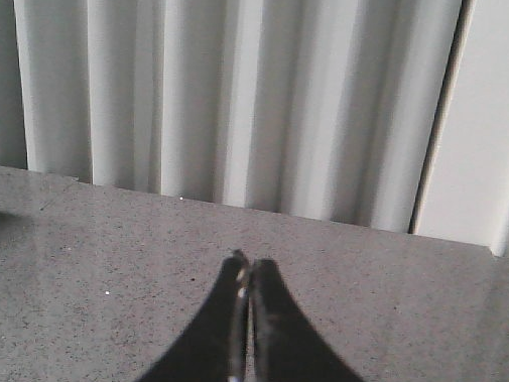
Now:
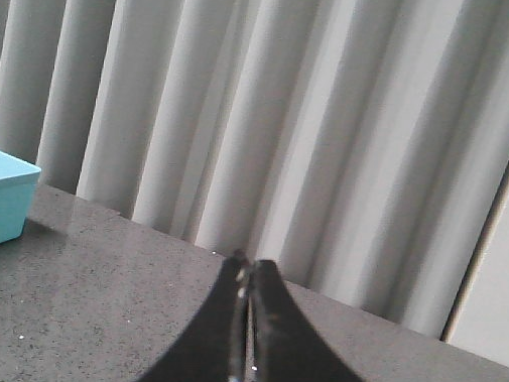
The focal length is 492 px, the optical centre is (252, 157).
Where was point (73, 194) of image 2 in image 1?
[24, 168]
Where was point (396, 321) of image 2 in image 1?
[365, 223]
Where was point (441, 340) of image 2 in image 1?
[409, 232]
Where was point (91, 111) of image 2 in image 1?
[18, 80]
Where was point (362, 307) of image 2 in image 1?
[331, 219]
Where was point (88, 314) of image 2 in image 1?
[65, 296]
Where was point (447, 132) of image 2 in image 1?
[385, 33]
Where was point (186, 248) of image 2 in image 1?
[153, 200]
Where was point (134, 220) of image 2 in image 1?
[94, 182]
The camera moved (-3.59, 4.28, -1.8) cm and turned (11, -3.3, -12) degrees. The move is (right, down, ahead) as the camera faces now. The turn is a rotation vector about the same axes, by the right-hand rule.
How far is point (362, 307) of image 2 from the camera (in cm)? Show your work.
Match in image 1: (331, 219)
Lens distortion: small
Corrected for the turn = (331, 219) rotated by (-11, 3.3, 12) degrees = (339, 339)
Shift in y = 339 − 307 = 32 px
Pixels from centre = 339 − 157 = 182 px
Depth = (focal length × move down − pixels from centre × move ahead) / shift = (492 × 4.28 − 182 × (-1.8)) / 32 = (2105.76 − (-327.6)) / 32 = 2433.36 / 32 = 76.0 cm
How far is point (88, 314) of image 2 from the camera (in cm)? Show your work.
Match in image 1: (65, 296)
Lens distortion: small
Corrected for the turn = (65, 296) rotated by (-11, 3.3, 12) degrees = (49, 357)
Shift in y = 357 − 314 = 43 px
Pixels from centre = 357 − 157 = 200 px
Depth = (focal length × move down − pixels from centre × move ahead) / shift = (492 × 4.28 − 200 × (-1.8)) / 43 = (2105.76 − (-360)) / 43 = 2465.76 / 43 = 57.3 cm
